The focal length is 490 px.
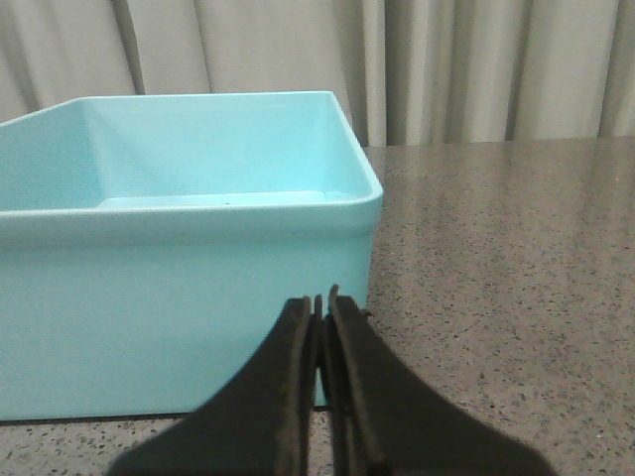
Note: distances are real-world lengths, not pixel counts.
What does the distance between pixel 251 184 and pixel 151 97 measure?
0.124 metres

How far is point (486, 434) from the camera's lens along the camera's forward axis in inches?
2.47

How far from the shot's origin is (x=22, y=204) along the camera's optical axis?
354 mm

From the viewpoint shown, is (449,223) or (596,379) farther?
(449,223)

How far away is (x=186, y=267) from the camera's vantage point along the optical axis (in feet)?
0.605

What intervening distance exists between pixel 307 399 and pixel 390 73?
648 millimetres

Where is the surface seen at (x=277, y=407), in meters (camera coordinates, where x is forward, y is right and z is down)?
(0.070, -0.006, 0.027)

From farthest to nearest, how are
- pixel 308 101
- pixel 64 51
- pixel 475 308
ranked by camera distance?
pixel 64 51 → pixel 308 101 → pixel 475 308

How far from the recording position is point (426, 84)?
26.88 inches

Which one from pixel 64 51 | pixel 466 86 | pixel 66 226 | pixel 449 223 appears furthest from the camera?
pixel 466 86

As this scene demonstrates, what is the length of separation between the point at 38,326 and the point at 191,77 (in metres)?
0.501

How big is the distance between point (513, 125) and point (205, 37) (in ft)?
1.516

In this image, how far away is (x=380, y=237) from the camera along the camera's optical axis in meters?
0.396

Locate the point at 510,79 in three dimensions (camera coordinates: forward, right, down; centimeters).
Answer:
(69.1, 27.1, -19.2)

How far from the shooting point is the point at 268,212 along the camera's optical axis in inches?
6.86

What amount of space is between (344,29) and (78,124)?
0.368 metres

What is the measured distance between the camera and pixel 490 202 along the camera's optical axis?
46.7 cm

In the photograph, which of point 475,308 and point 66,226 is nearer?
point 66,226

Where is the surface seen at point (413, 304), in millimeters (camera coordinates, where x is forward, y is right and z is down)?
(301, 59, 55)

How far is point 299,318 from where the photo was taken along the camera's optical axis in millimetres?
108

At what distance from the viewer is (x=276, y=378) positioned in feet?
0.263

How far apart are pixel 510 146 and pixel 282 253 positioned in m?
0.575

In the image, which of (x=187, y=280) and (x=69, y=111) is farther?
(x=69, y=111)
